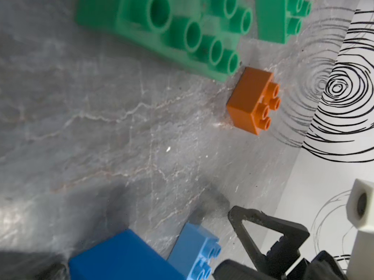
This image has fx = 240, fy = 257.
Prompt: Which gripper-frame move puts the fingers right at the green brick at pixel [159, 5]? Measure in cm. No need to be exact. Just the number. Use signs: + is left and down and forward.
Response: (1, -9, 1)

